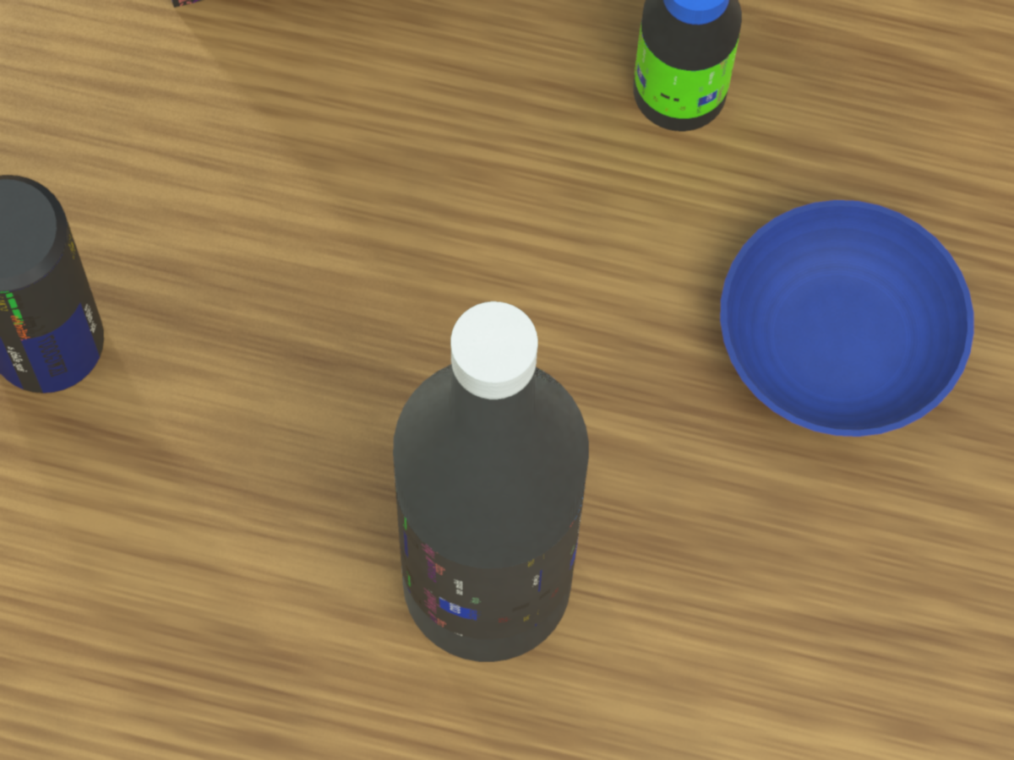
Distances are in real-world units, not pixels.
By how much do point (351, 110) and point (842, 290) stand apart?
25.0cm

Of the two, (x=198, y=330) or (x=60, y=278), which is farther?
(x=198, y=330)

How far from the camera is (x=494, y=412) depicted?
3.212 feet

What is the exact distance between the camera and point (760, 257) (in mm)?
1272

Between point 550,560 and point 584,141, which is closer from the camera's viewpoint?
point 550,560

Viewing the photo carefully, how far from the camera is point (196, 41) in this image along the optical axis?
52.26 inches

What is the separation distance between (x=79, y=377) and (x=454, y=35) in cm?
24.9

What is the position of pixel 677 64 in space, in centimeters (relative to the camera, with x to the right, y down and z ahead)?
(7.8, -14.4, 125.0)

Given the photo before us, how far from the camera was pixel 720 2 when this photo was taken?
1.217 metres

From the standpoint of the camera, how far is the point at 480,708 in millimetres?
1216

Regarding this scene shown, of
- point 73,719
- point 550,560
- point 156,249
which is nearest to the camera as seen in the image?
point 550,560

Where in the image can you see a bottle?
[489, 491]

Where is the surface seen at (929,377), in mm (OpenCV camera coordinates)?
(194, -1, 1258)

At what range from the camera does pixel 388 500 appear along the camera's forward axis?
1.249 metres

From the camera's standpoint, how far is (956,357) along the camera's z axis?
125.0cm

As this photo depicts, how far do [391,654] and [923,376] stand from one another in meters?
0.275

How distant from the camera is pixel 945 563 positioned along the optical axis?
4.077 feet

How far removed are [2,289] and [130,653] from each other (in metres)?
0.184
